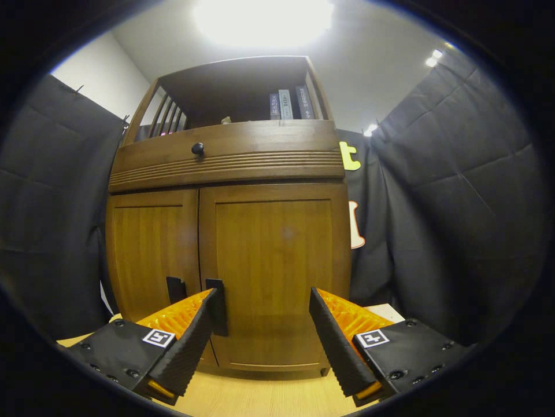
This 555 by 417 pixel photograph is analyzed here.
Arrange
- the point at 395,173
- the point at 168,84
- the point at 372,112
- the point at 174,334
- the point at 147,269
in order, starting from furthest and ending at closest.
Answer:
the point at 372,112
the point at 395,173
the point at 168,84
the point at 147,269
the point at 174,334

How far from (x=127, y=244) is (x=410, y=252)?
115.5 centimetres

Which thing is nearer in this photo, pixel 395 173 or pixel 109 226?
pixel 109 226

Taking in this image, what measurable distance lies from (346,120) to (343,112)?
0.263ft

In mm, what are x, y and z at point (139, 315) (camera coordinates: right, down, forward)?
(-331, 296, 285)

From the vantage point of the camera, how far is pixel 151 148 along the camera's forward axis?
34.7 centimetres

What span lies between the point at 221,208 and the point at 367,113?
5.061ft

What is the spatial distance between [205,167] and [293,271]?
0.907ft

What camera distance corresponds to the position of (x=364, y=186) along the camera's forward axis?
44.68 inches

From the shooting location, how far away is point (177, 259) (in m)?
0.309

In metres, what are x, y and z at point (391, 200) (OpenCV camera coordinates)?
(0.703, -0.062, 0.994)

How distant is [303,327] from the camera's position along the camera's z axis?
290 millimetres

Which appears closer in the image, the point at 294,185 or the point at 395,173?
the point at 294,185

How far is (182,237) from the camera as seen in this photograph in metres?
0.316

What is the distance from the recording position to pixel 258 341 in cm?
28.7

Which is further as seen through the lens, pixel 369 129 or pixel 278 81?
pixel 369 129

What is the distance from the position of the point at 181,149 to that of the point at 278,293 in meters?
0.385

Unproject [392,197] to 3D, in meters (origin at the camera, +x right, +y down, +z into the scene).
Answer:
(0.706, -0.077, 0.979)

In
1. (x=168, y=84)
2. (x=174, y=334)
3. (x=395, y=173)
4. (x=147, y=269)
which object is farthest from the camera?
(x=395, y=173)

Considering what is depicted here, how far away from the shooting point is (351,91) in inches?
42.06

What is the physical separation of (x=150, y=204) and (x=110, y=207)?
5.50 inches

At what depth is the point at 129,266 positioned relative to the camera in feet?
0.990

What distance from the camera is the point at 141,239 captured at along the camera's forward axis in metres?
0.313
